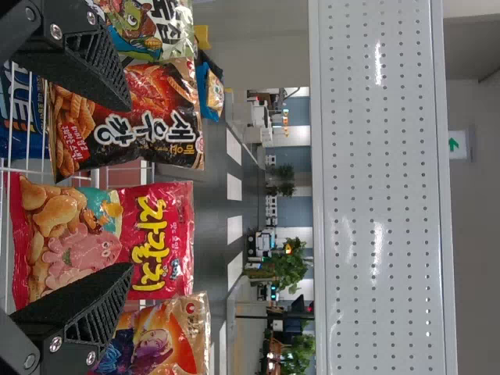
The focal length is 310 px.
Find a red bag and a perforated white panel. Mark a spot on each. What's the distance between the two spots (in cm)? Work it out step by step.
Red bag: pixel (101, 243), depth ~ 36.8 cm
Perforated white panel: pixel (383, 187), depth ~ 44.3 cm
Difference in the image plane ~ 37.5 cm
Depth difference = 44.3 - 36.8 = 7.5 cm
Distance = sqrt(difference in the image plane**2 + depth difference**2) = sqrt(37.5**2 + 7.5**2) = 38.2 cm
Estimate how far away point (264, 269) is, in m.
7.581
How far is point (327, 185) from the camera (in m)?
0.450
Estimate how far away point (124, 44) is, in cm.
42.4
